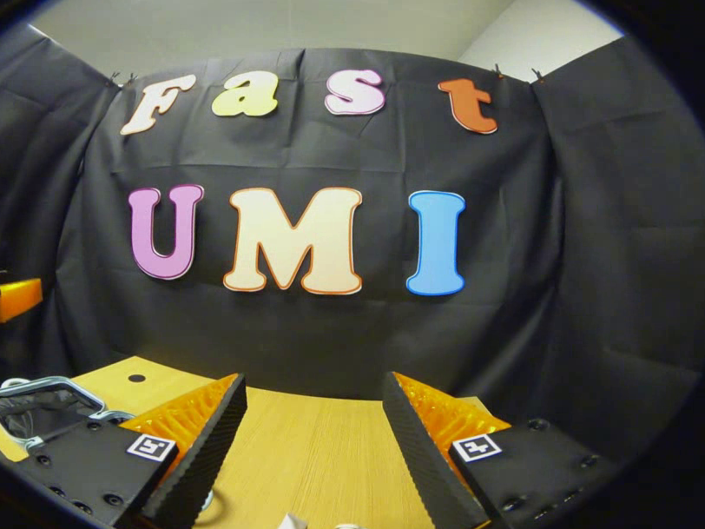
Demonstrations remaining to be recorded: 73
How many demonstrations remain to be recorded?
73 demonstrations
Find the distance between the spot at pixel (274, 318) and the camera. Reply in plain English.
The spot at pixel (274, 318) appears at a camera distance of 0.706 m.
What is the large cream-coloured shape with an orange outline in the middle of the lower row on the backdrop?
It is a decorative capital letter M.
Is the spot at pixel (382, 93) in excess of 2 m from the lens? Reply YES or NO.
NO.
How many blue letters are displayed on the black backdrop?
There is one blue letter on the backdrop.
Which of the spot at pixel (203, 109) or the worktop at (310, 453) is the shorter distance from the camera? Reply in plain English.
Of the spot at pixel (203, 109) and the worktop at (310, 453), the camera is closer to the worktop at (310, 453).
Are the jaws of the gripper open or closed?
They are open.
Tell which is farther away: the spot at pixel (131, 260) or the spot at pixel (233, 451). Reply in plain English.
Between the spot at pixel (131, 260) and the spot at pixel (233, 451), the one lying at greater depth is the spot at pixel (131, 260).
